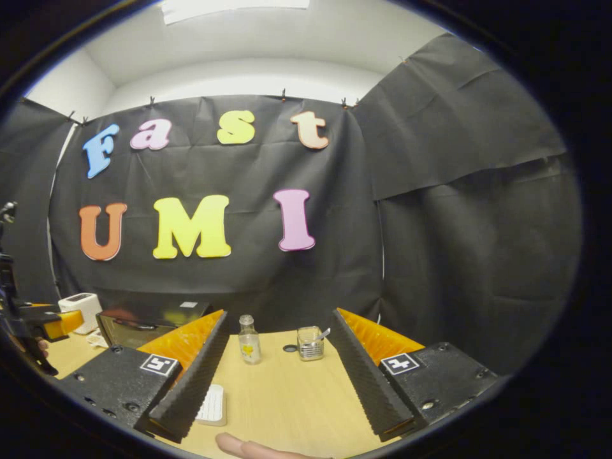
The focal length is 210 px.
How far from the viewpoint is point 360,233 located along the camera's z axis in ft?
3.165

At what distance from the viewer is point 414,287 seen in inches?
29.11

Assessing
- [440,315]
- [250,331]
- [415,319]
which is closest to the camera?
[250,331]

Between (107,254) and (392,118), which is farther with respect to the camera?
(392,118)

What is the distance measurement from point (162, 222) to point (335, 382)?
926 millimetres

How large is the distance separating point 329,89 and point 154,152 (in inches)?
47.30

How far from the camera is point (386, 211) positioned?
93.0 cm

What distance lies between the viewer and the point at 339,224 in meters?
0.956

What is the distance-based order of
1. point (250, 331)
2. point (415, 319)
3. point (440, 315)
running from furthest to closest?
1. point (415, 319)
2. point (440, 315)
3. point (250, 331)

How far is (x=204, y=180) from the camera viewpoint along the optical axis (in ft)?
2.625

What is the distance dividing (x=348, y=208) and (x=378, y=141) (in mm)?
437

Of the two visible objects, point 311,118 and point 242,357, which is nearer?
point 242,357

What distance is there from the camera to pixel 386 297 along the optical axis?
902 mm

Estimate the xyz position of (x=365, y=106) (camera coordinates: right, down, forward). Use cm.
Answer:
(38.2, -81.1, 96.3)

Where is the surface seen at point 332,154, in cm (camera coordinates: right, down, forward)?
(14.4, -42.8, 96.8)

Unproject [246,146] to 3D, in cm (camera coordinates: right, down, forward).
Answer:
(-27.1, -45.0, 87.1)

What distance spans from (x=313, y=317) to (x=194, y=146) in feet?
3.560

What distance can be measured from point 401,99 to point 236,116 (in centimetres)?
83.7

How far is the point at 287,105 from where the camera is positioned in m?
0.970

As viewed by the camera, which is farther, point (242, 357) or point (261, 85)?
point (261, 85)

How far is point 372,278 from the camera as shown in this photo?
3.134 feet

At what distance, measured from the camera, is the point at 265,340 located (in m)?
0.654

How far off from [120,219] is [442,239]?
1.339 metres
